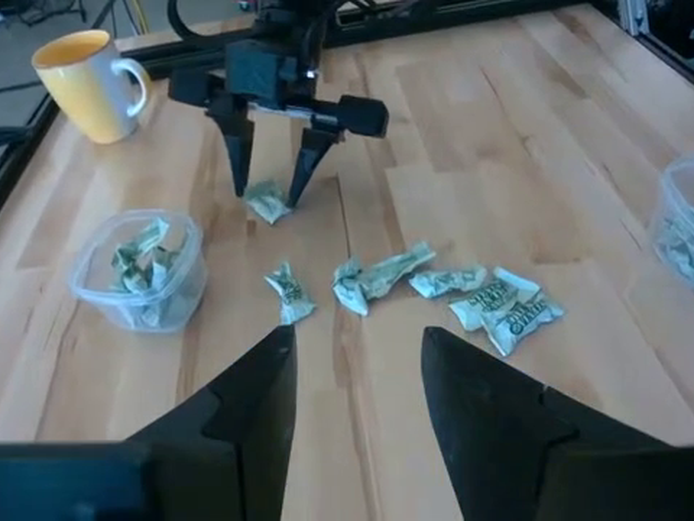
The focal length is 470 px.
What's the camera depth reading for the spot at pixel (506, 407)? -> The camera is 6.9 centimeters from the spot at pixel (506, 407).
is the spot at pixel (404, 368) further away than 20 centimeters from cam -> Yes
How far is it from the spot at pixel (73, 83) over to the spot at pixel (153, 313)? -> Around 30.1 centimeters, point to point.
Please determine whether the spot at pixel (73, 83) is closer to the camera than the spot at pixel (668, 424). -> No
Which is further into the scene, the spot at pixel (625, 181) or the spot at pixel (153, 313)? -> The spot at pixel (625, 181), it's more distant.
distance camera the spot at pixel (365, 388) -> About 29.9 centimeters from the camera.
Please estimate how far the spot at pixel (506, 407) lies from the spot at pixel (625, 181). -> I get 40.3 centimeters.
